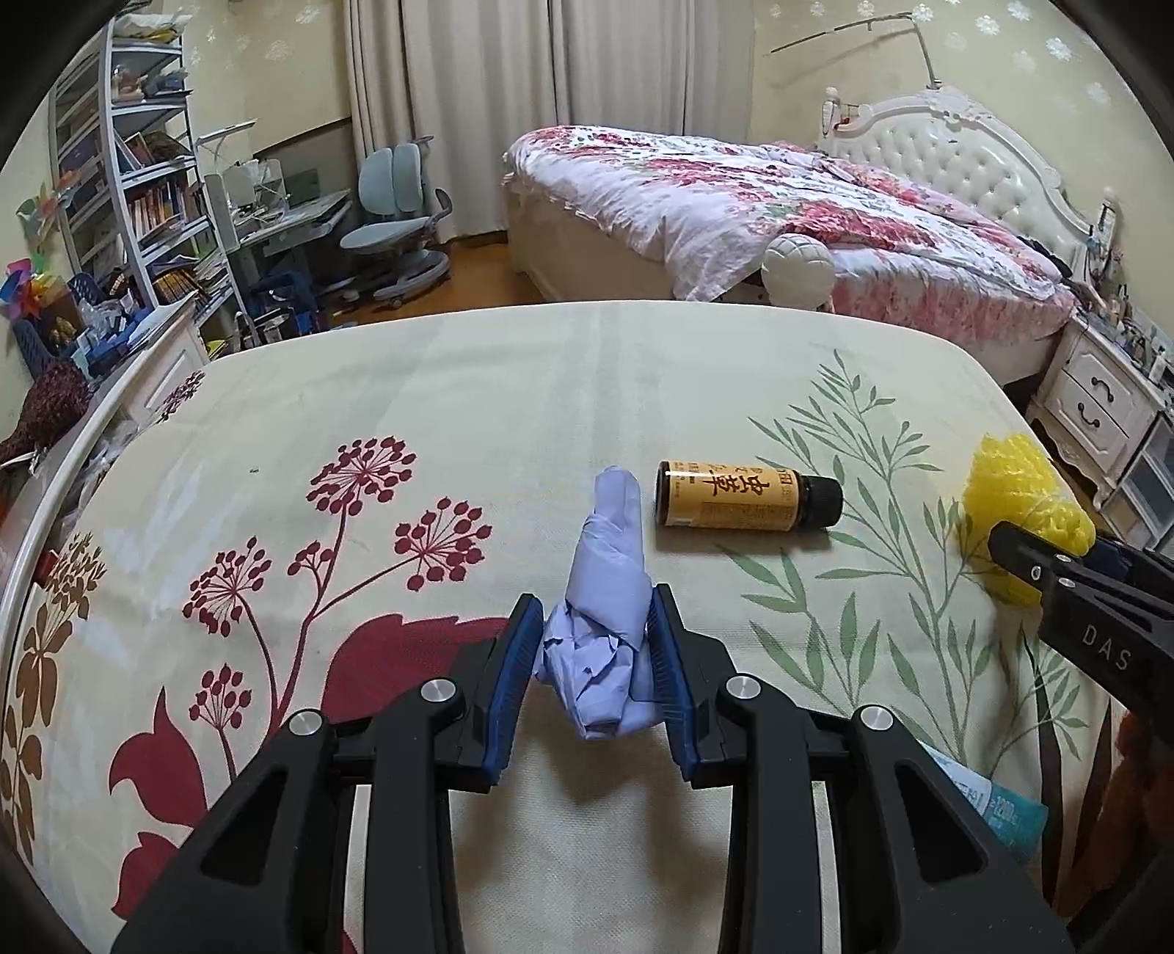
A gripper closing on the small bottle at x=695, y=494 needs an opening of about 2.2 cm.
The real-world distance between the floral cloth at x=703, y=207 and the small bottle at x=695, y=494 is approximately 57.5 cm.
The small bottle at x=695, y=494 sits 15.1 cm from the camera.
